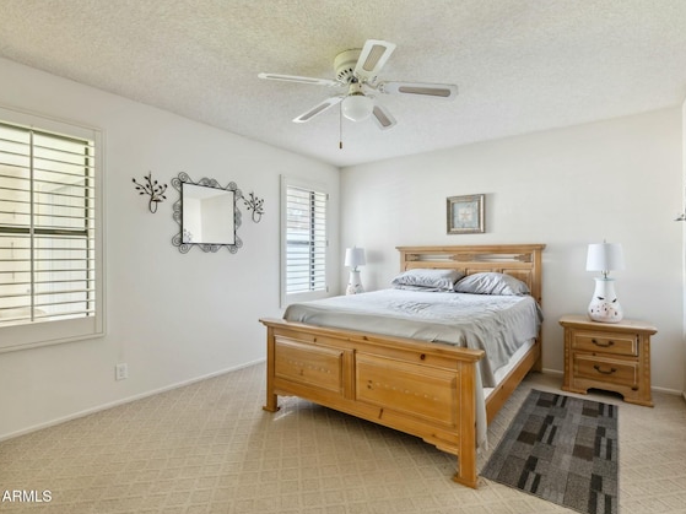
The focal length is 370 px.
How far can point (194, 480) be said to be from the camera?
2133mm

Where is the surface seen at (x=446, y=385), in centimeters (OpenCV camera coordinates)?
(61, 75, 212)

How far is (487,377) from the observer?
7.11 feet

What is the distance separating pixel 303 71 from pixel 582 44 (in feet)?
6.18

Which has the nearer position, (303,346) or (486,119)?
(303,346)

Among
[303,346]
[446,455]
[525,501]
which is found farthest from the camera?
[303,346]

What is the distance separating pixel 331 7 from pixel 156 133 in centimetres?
224

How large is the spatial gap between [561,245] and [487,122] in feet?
5.03

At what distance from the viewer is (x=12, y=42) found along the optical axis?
96.7 inches

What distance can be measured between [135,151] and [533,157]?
4027 millimetres

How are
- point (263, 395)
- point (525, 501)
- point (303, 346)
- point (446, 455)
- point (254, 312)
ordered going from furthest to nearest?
1. point (254, 312)
2. point (263, 395)
3. point (303, 346)
4. point (446, 455)
5. point (525, 501)

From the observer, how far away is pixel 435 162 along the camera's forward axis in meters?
4.74

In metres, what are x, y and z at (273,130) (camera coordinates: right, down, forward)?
(-0.75, -1.37, 4.03)

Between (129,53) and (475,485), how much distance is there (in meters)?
3.46

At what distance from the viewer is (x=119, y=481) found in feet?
7.02

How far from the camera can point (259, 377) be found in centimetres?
393

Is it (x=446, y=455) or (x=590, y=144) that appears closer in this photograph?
(x=446, y=455)

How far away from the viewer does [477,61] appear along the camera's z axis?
2552 millimetres

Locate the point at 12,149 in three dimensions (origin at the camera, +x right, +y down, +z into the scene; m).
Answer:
(-2.30, -0.75, 2.66)

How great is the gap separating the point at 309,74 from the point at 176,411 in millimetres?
2896

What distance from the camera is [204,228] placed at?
3.91 m

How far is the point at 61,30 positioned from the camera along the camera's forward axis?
231 centimetres
